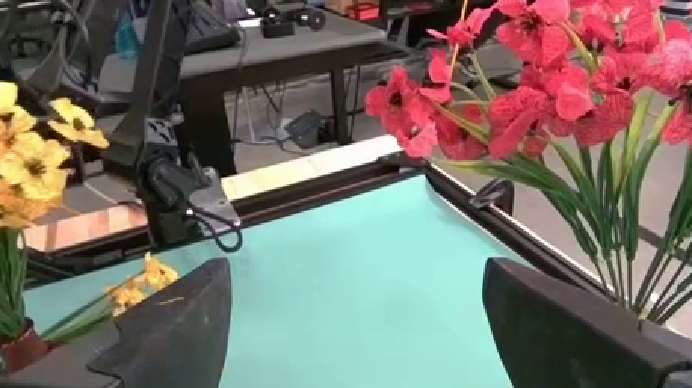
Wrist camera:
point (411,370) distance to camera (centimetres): 44.8
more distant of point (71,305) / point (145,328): point (71,305)
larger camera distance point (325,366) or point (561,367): point (325,366)
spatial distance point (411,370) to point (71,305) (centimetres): 38.2
